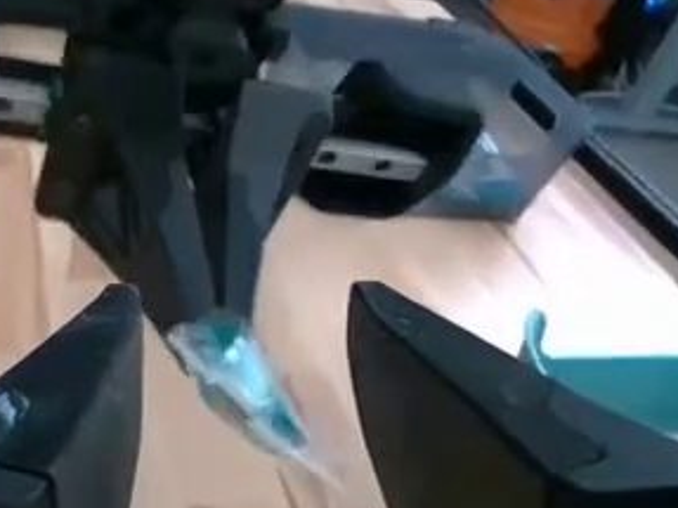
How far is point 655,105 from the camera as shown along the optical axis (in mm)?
3077

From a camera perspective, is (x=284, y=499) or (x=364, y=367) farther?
(x=284, y=499)

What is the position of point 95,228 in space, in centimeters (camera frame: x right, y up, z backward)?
(-6.7, 0.7, -20.5)

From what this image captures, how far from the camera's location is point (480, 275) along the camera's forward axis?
500 millimetres

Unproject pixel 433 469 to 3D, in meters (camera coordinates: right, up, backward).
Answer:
(0.009, -0.022, -0.086)

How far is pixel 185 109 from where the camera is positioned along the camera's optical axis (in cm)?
21.5

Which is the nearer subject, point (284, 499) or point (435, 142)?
point (435, 142)

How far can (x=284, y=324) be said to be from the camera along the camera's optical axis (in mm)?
403

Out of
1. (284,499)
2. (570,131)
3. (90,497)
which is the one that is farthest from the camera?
(570,131)

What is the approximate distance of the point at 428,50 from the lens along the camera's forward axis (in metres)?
0.61

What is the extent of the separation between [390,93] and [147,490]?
7.13 inches

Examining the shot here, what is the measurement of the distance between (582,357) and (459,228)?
6.67 inches

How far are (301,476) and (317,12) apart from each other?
1.185 feet

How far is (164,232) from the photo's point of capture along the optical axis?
0.585ft

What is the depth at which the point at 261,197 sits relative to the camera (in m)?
0.20

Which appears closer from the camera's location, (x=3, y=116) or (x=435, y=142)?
(x=3, y=116)

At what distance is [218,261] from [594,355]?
249 millimetres

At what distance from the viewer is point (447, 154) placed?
0.25m

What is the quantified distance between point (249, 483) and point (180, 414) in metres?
0.04

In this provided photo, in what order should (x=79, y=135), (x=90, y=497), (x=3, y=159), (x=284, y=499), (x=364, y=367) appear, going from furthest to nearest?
(x=3, y=159) > (x=284, y=499) > (x=79, y=135) > (x=364, y=367) > (x=90, y=497)

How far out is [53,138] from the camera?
0.20m

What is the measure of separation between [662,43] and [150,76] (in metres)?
3.08

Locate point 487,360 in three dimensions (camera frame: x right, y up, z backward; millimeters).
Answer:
(15, -11, -86)
